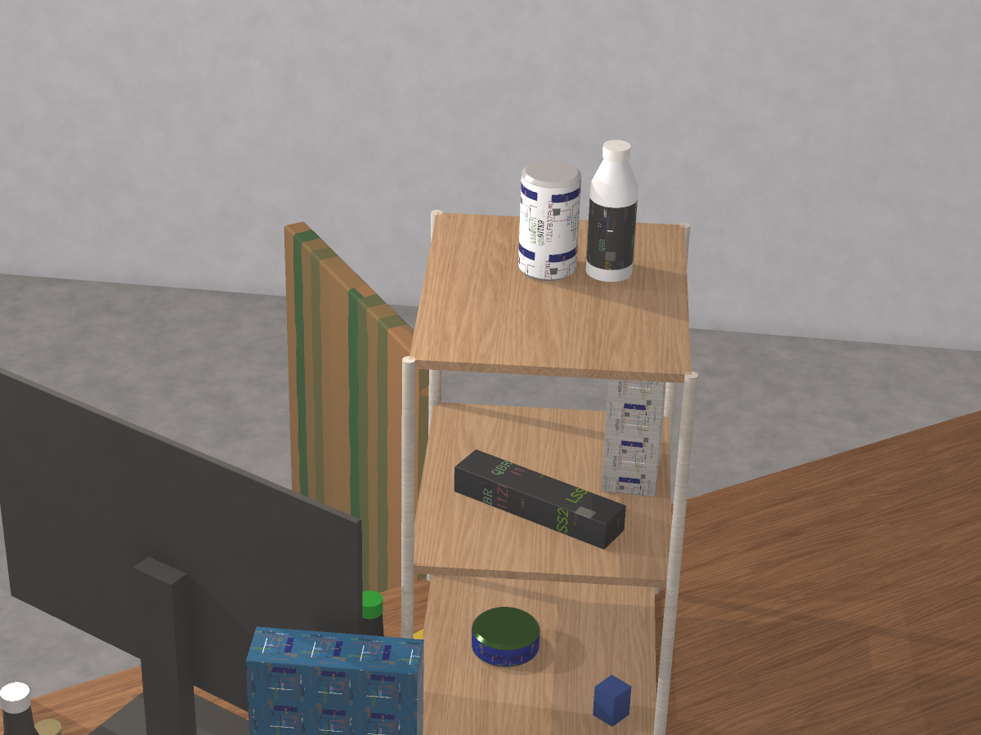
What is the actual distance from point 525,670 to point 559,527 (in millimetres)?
285

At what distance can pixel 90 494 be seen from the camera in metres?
2.259

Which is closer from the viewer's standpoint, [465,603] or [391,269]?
[465,603]

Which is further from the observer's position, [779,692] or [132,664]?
[132,664]

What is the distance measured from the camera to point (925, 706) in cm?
249.3

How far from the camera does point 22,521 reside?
2.356 metres

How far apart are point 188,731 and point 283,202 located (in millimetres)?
2920

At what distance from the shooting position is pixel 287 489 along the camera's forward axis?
2.073 metres

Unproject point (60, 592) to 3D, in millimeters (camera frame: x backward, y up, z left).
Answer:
(-2373, -264, 503)

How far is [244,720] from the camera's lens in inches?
95.23

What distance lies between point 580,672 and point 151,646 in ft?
1.807

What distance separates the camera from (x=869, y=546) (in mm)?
2778

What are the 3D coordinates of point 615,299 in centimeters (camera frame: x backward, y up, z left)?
(-223.6, 7.5, -13.8)

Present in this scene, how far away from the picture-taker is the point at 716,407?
4836mm

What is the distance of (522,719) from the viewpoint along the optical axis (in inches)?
95.74

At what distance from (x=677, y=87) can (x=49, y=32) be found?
153.4 centimetres

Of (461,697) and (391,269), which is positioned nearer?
(461,697)
